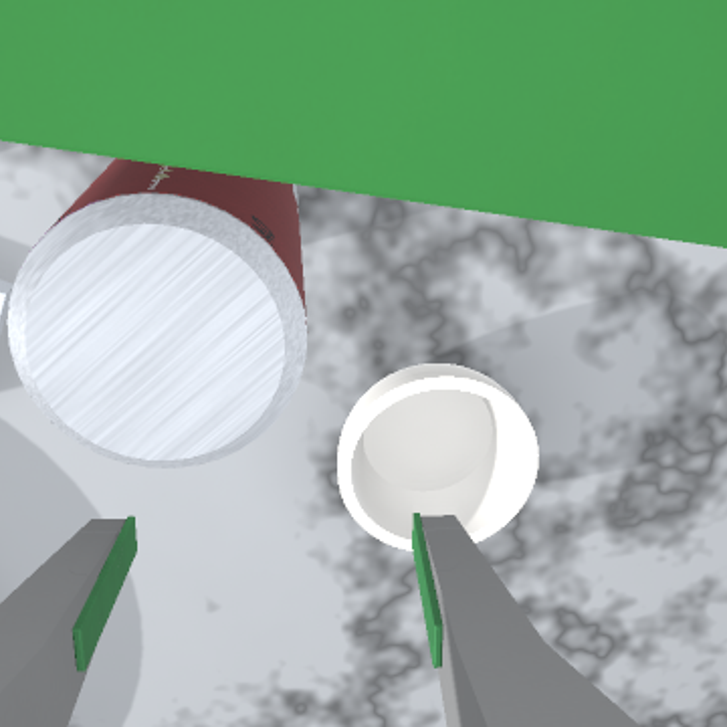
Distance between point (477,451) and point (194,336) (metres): 0.18 metres
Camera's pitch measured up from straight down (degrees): 24°
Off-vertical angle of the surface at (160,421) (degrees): 90°
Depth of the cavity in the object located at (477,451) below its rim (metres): 0.02 metres
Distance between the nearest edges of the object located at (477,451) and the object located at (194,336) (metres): 0.05 metres
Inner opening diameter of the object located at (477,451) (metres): 0.06 metres
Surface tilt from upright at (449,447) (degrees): 90°
